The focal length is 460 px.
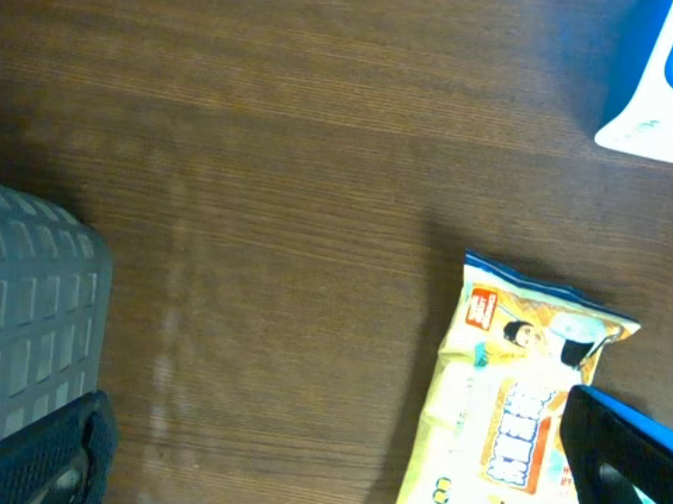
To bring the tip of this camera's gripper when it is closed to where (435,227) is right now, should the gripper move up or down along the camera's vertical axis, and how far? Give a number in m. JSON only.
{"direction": "up", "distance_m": 0.053}

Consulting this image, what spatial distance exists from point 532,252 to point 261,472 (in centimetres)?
26.8

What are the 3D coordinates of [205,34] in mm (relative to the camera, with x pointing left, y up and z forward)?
(103, 171, 357)

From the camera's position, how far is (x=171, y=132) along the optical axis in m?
0.358

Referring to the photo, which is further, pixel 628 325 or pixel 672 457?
pixel 628 325

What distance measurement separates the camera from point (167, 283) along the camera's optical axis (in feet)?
1.173

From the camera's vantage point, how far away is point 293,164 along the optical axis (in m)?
0.352

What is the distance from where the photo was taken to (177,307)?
0.357 m

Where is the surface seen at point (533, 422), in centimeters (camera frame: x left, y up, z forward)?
(-13.8, -11.9, 31.5)

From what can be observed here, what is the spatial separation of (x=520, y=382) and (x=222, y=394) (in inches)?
8.74

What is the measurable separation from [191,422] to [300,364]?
98 mm

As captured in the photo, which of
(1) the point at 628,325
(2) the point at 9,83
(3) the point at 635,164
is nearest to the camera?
(1) the point at 628,325

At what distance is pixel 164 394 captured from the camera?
1.171 feet

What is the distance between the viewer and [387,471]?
34.7cm

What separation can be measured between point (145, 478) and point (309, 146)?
290mm

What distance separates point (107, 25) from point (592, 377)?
1.518 feet

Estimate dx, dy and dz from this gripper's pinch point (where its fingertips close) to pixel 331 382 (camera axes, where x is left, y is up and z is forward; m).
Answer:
(0.004, -0.067, 0.255)

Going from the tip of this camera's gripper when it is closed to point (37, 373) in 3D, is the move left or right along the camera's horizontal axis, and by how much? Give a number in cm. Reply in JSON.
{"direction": "left", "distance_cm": 16.8}

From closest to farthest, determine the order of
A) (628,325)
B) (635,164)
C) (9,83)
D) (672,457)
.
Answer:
(672,457), (628,325), (635,164), (9,83)

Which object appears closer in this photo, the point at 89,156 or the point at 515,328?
the point at 515,328

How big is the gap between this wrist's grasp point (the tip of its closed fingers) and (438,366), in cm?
25.0

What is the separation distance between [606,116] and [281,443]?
0.345 meters

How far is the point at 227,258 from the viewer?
0.355m

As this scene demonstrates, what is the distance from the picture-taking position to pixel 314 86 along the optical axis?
352 millimetres

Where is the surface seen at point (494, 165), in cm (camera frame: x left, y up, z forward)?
(-12.0, 6.5, 34.4)

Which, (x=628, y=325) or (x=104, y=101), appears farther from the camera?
(x=104, y=101)

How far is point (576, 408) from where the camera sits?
0.294ft
